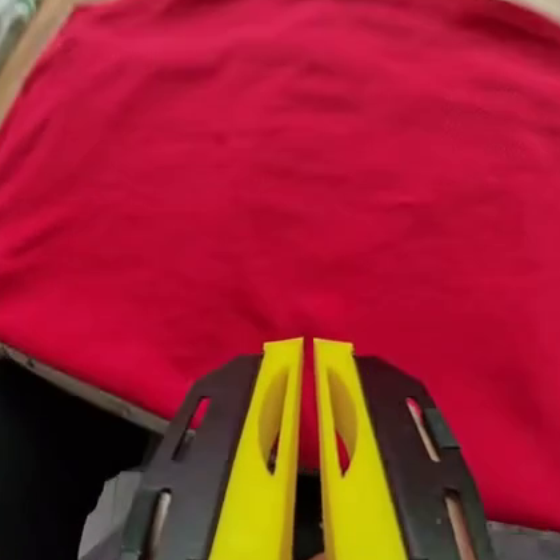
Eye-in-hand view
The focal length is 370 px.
In terms of distance from the camera, does pixel (56,371) exceed pixel (544,258)? Answer yes or no.
yes
In terms of distance from the camera, does pixel (219,106) exceed pixel (23,132)? Answer yes or no.
no
What is the distance between the camera and pixel (31,550)?
approx. 0.243 meters
Tell me how far into the scene pixel (268,92) sits, measured from the camera.
approx. 0.244 meters
I want to know how far pixel (179,146) is from the camera.
approx. 0.248 meters
